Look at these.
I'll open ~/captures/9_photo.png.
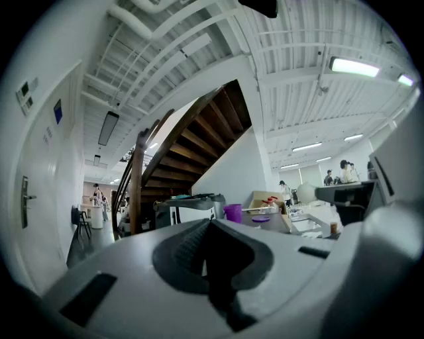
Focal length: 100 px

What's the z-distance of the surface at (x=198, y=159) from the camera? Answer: 1.92 m.
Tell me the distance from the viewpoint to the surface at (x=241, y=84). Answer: 0.98 m.
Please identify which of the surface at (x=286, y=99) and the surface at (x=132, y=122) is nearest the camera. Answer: The surface at (x=286, y=99).
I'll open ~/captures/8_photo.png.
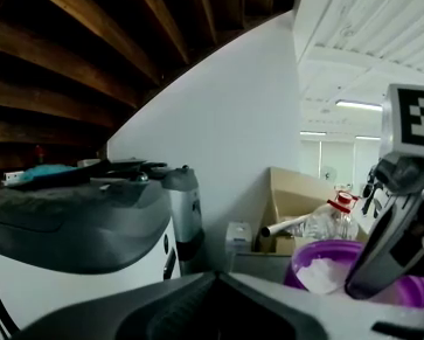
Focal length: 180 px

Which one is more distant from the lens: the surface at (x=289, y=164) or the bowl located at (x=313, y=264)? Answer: The surface at (x=289, y=164).
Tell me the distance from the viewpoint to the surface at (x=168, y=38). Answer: 0.95 m.
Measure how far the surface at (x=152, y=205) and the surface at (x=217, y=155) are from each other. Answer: 1.05 m.
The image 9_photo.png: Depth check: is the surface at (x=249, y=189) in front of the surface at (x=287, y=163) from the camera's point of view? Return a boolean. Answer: True
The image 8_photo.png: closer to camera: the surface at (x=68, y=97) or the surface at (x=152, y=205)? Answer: The surface at (x=152, y=205).
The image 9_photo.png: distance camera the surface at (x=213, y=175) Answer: 2.26 m.
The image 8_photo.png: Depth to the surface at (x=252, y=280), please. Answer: 0.09 m.
